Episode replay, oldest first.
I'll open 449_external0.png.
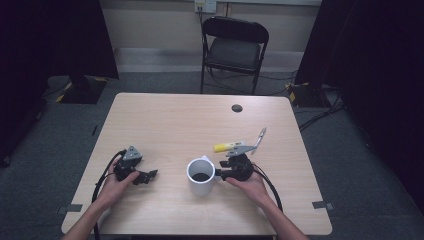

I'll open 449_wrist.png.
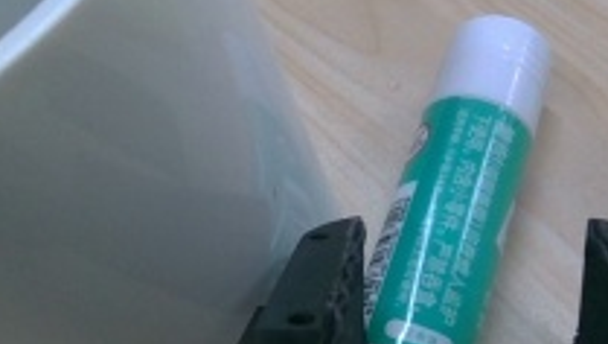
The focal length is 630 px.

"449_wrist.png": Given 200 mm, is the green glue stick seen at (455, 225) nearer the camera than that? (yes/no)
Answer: yes
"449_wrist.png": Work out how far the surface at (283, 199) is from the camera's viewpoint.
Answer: 87 mm
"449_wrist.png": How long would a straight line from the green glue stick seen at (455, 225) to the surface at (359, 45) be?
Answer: 87 mm
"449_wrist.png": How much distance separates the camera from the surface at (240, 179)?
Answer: 86 mm
